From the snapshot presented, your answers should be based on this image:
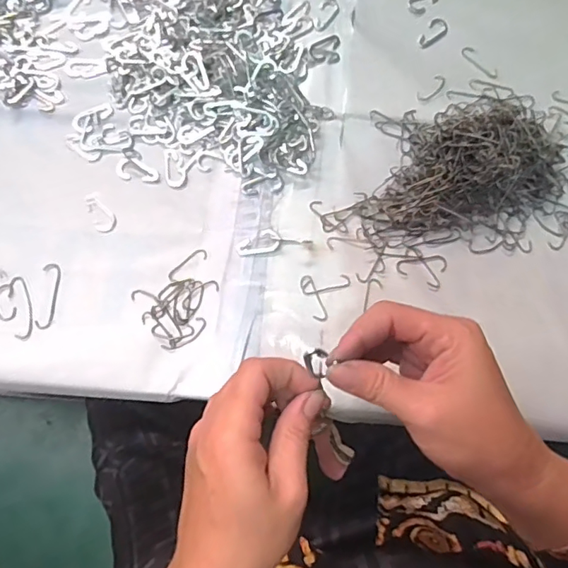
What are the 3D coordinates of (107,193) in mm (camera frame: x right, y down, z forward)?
(-151, -78, 442)

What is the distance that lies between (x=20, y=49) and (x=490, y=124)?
428 mm

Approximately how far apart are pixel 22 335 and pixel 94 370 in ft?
0.217

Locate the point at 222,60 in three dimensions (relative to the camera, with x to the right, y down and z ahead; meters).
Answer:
(-0.055, -0.197, 0.457)

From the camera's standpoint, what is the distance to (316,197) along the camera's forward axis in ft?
1.466

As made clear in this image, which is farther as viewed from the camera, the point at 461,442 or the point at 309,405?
the point at 309,405

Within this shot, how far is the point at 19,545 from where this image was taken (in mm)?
1102

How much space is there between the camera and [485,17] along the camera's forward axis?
510mm

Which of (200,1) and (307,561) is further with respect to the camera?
(200,1)

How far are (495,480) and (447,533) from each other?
6.93 inches

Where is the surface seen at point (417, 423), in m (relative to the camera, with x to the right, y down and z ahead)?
(0.066, 0.069, 0.255)

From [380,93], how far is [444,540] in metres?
0.381

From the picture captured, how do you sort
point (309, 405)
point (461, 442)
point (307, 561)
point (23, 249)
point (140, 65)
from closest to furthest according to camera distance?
point (461, 442), point (309, 405), point (307, 561), point (23, 249), point (140, 65)

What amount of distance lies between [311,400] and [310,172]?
9.36 inches

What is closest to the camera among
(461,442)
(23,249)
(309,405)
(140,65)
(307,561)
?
(461,442)

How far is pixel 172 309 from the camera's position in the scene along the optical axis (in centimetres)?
41.3

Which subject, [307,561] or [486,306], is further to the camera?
[486,306]

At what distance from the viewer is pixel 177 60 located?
46.6 centimetres

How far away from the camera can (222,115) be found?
1.496 feet

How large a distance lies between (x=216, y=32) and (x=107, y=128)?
0.444ft

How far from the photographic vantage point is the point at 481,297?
16.97 inches

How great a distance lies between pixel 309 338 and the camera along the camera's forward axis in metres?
0.413

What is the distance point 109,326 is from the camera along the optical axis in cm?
40.8
